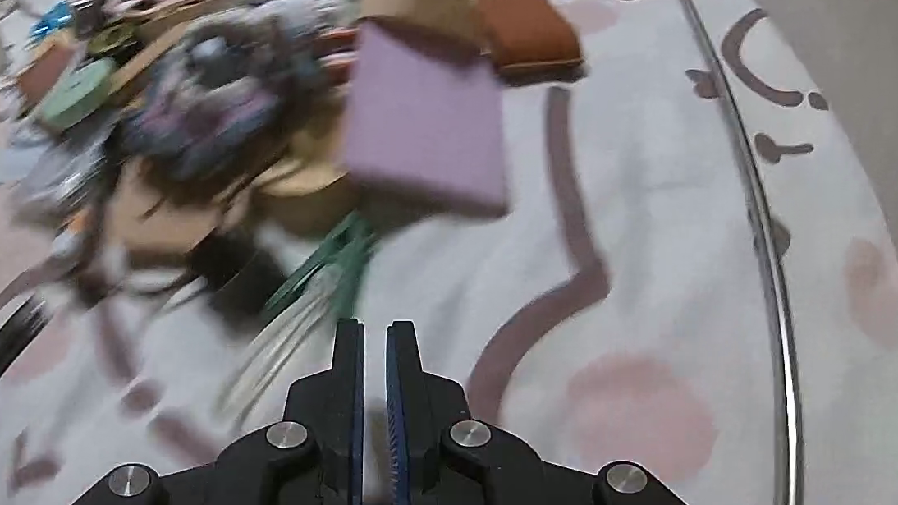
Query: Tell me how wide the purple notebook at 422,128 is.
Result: 65 millimeters.
